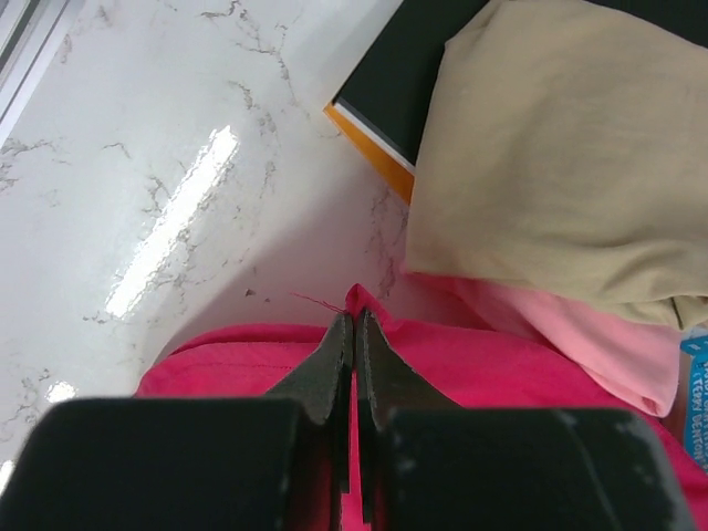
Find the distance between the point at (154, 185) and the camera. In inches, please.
Looks like 11.0 in.

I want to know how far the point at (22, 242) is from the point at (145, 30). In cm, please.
Approximately 15.7 cm.

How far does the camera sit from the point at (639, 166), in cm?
About 24.0 cm from the camera.

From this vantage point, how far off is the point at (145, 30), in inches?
Its depth is about 9.9 in.

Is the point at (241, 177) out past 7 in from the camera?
Yep.

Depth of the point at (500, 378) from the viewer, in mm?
It's roughly 261 mm from the lens.

